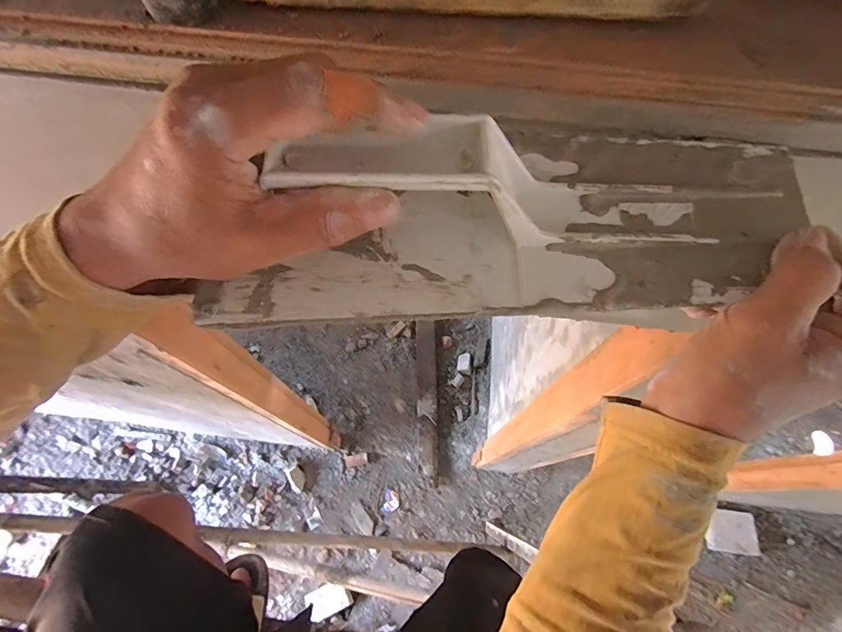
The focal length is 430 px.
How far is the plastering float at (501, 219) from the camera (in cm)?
19.6
